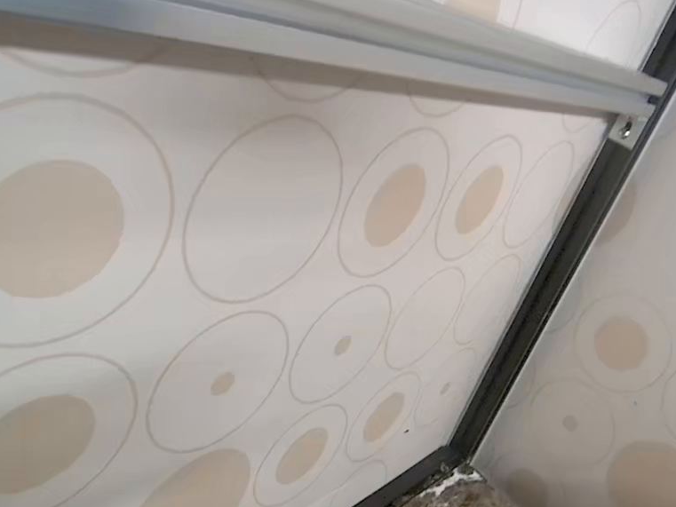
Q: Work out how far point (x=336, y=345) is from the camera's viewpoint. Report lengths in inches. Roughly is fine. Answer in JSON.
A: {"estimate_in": 18}
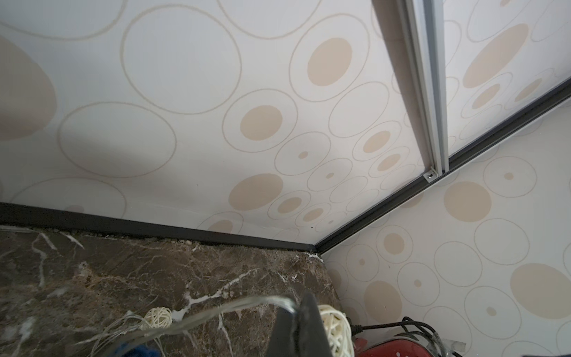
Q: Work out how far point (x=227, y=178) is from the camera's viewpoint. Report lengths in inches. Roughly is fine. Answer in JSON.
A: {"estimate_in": 15}
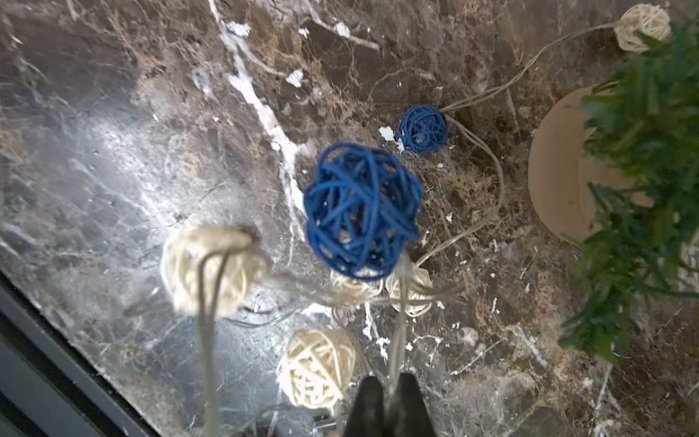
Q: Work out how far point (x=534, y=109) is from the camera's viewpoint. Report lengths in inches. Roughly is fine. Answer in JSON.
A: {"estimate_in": 9}
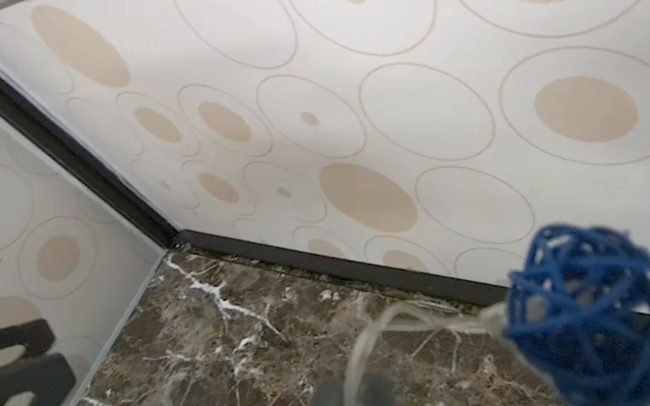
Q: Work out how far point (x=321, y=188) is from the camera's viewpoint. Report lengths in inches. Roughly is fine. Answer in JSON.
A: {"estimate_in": 22}
